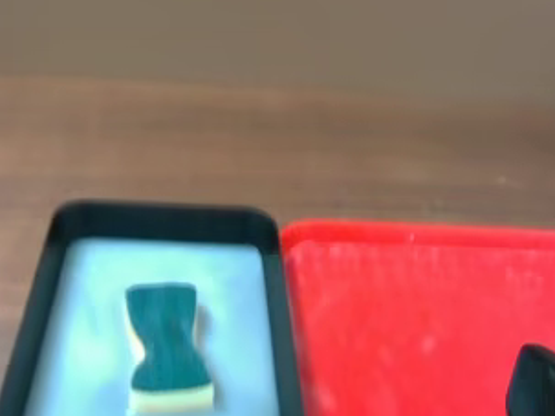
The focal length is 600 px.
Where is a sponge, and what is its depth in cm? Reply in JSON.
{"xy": [169, 378], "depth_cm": 38.8}
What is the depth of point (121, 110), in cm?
69.7
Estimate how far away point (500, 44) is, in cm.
72.6
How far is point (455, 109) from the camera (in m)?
0.748
